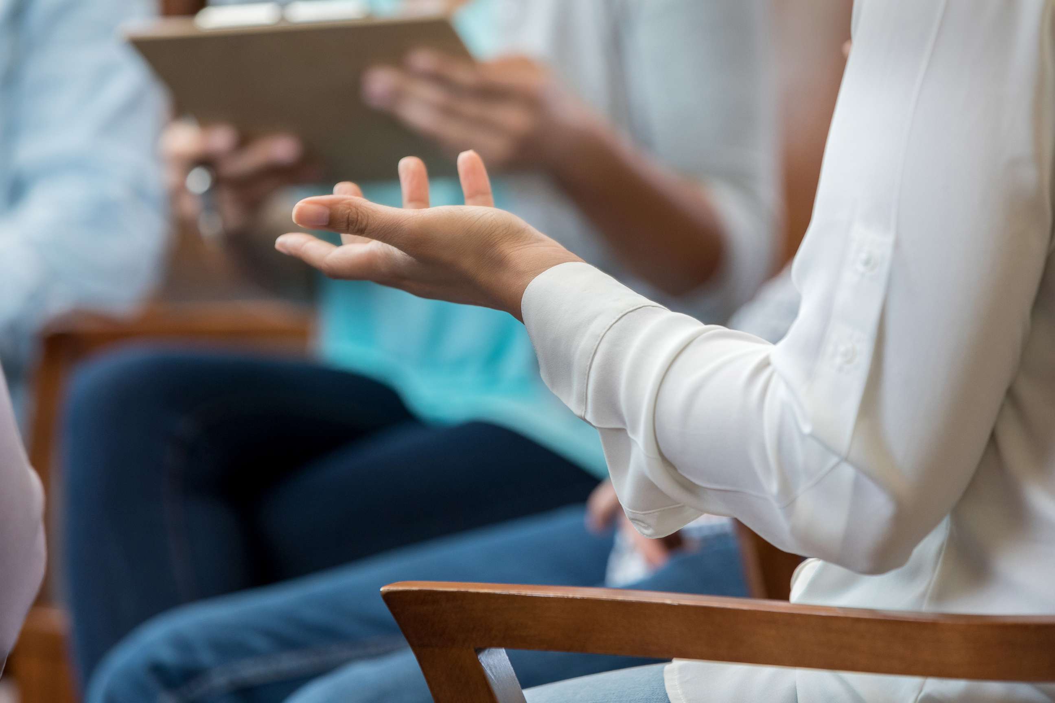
**Find the distance between the shirt cuff at pixel (573, 324) and the camera. In mm, please. No need to be exact. Answer in a sentence.**
The camera's distance to the shirt cuff at pixel (573, 324) comes out to 837 mm.

**I'd like the distance from the camera to the clipboard at pixel (300, 82). In mm, please. No need to be exact. Answer in a sentence.**
In camera coordinates, the clipboard at pixel (300, 82) has a depth of 1275 mm.

**Nearer to camera: the surface at (744, 368), or the surface at (209, 466)? Answer in a sentence.**
Of the surface at (744, 368) and the surface at (209, 466), the lower depth value goes to the surface at (744, 368).

